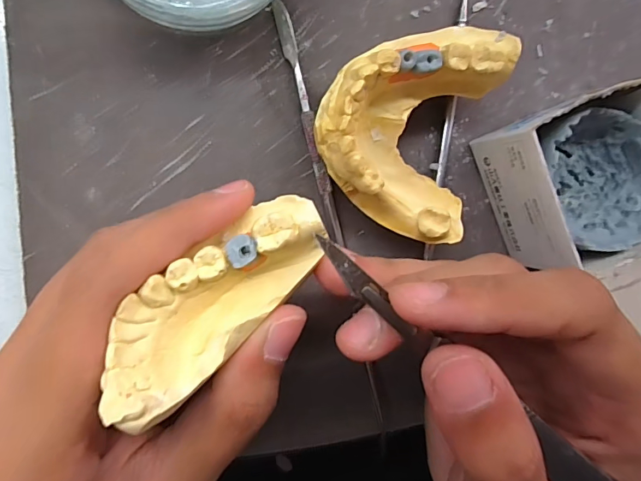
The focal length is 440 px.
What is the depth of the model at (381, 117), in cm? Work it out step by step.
Edge pixels: (473, 27), (406, 238)
Actual size ≈ 7.7 cm
Size in the image = √((473 − 406)² + (238 − 27)²) = 221 px
Depth = focal length × actual size ÷ size in the image = 440 × 7.7 ÷ 221 = 15.3 cm
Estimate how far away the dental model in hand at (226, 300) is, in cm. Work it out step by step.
Edge pixels: (99, 415), (315, 207)
Actual size ≈ 7.2 cm
Size in the image = √((315 − 99)² + (415 − 207)²) = 300 px
Depth = focal length × actual size ÷ size in the image = 440 × 7.2 ÷ 300 = 10.6 cm
